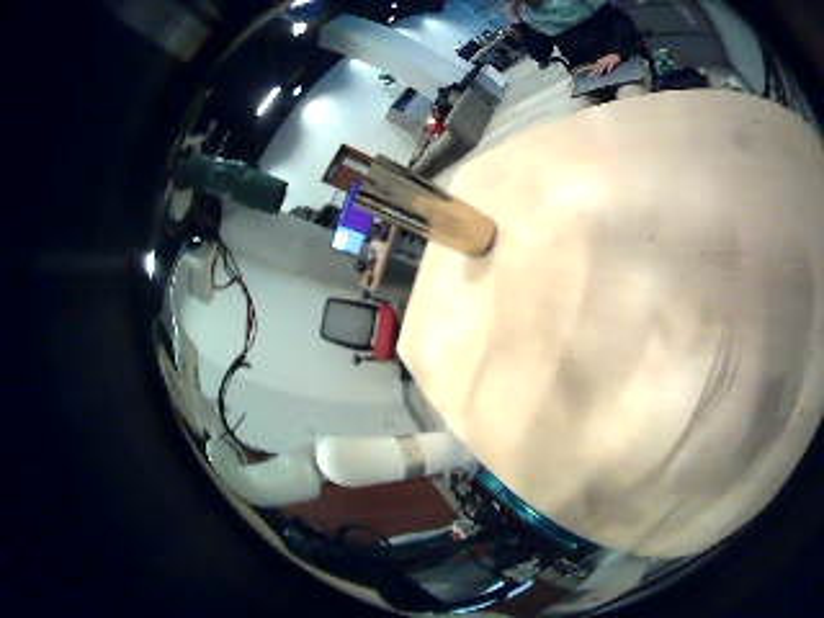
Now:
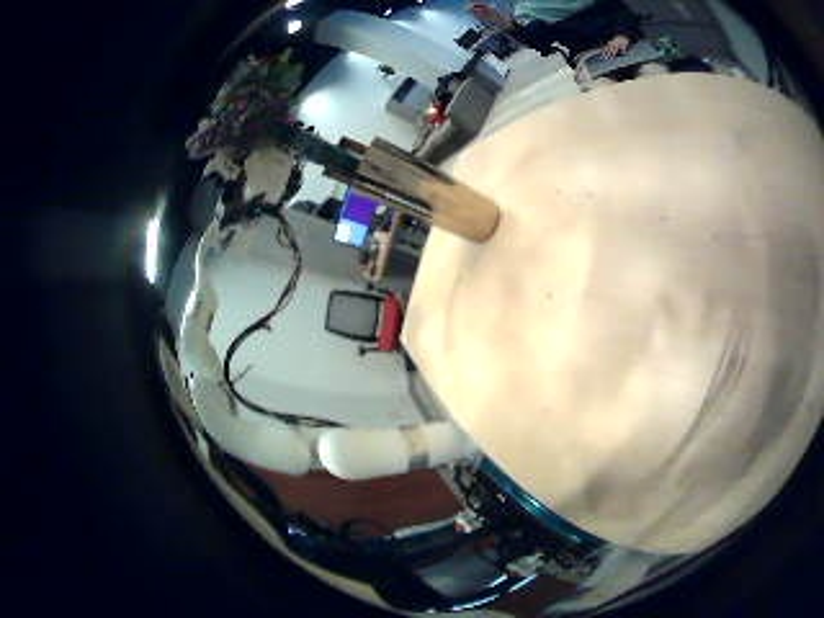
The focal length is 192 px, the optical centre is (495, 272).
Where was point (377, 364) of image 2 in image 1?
[372, 372]
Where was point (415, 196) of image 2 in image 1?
[413, 212]
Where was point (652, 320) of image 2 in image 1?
[645, 336]
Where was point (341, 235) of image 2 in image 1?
[338, 243]
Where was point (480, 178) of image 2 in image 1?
[477, 195]
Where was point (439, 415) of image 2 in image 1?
[435, 426]
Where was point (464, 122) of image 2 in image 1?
[463, 133]
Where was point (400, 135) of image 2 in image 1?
[399, 144]
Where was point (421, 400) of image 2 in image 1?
[416, 410]
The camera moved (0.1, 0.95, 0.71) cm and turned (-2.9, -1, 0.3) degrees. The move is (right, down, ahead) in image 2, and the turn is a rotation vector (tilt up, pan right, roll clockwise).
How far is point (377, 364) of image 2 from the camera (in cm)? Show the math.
Same point in image 1: (372, 372)
Lens distortion: too large to triangulate
Depth by eye ≈ 186.0 cm
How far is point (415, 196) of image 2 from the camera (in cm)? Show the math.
Same point in image 1: (413, 212)
Lens distortion: small
Corrected for the turn = (413, 212) rotated by (2.9, 1, -0.3) degrees = (415, 202)
Shift in y = 202 - 196 = 6 px, too small to triangulate
Depth by eye ≈ 29.7 cm
